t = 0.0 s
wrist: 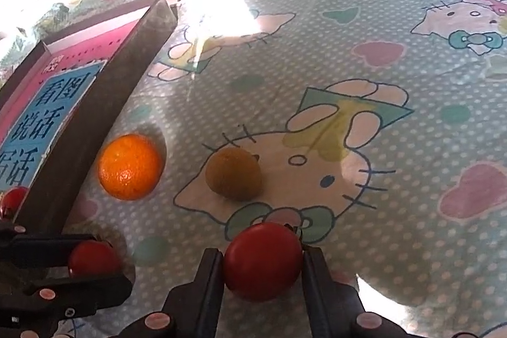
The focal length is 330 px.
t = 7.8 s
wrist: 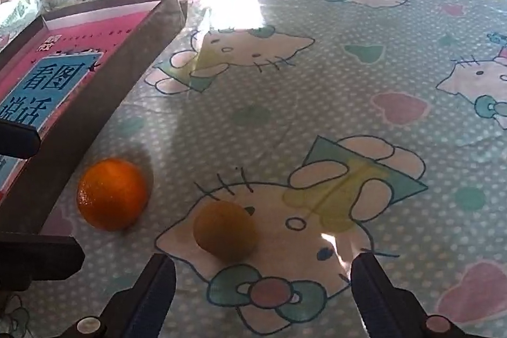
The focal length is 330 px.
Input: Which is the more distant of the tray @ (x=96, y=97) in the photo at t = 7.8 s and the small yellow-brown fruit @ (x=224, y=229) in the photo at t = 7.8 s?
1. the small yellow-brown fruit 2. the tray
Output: 2
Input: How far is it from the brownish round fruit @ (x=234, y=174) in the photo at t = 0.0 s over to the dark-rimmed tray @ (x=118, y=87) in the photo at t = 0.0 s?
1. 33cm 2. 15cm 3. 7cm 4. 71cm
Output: 2
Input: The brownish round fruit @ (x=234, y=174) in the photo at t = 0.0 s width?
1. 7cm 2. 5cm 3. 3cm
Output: 3
